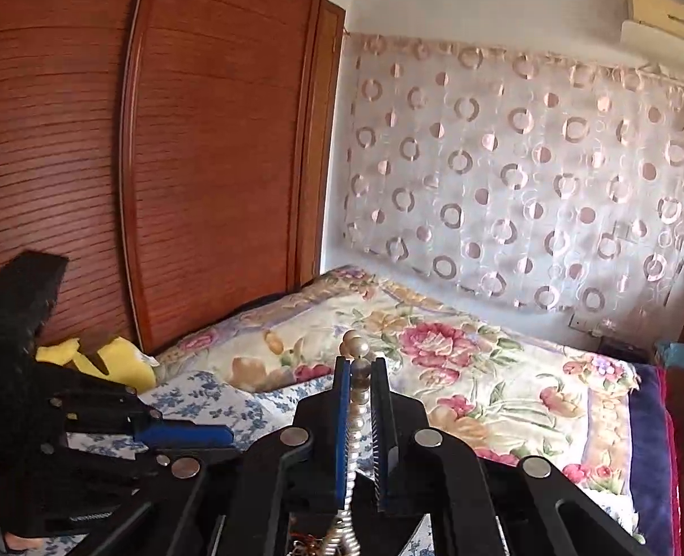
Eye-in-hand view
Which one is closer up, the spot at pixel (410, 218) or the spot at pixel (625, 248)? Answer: spot at pixel (625, 248)
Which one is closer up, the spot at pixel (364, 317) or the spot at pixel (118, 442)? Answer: spot at pixel (118, 442)
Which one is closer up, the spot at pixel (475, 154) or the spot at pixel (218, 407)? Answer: spot at pixel (218, 407)
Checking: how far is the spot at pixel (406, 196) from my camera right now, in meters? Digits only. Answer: 2.1
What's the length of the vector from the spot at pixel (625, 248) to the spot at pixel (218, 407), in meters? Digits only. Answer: 2.0
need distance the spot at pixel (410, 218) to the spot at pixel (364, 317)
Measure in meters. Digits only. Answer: 1.0
